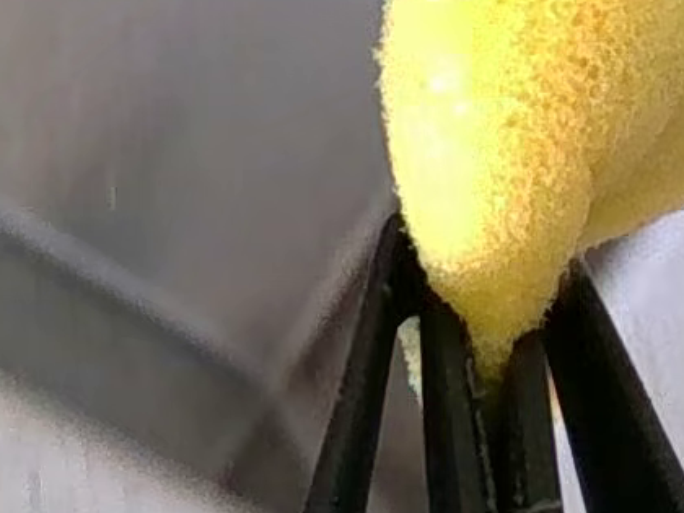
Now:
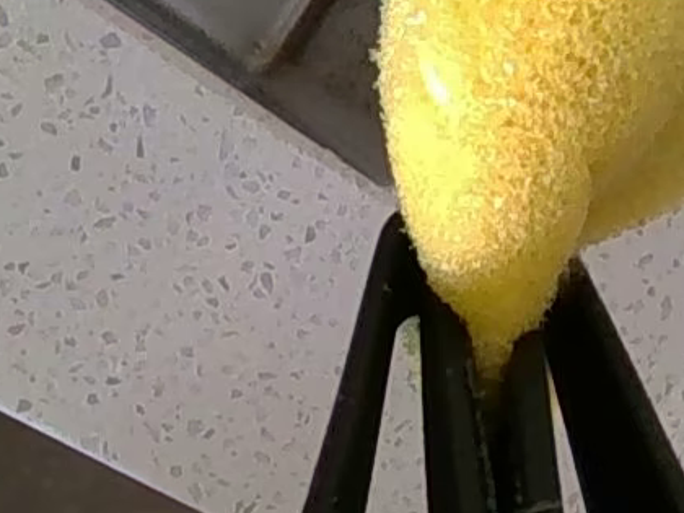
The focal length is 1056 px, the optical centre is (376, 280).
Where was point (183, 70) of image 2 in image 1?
[215, 507]
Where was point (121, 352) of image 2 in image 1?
out of view
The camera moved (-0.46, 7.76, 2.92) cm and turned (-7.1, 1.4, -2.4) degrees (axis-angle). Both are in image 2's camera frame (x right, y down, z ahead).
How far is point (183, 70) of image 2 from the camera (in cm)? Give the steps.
Match in image 1: (215, 507)
Lens distortion: small
Without the rotation = (215, 507) rotated by (7.1, -1.4, 2.4) degrees = (185, 366)
Disparity in y = 366 - 70 = 296 px
Pixels from centre = 366 - 280 = 86 px
Depth = (focal length · move down - pixels from centre · move ahead) / disparity = (1056 · 7.76 - 86 · 2.92) / 296 = (8194.56 - 251.12) / 296 = 7943.44 / 296 = 26.8 cm
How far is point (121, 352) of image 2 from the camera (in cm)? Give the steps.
Match in image 1: out of view, so can't triangulate
Depth ≈ 27.9 cm
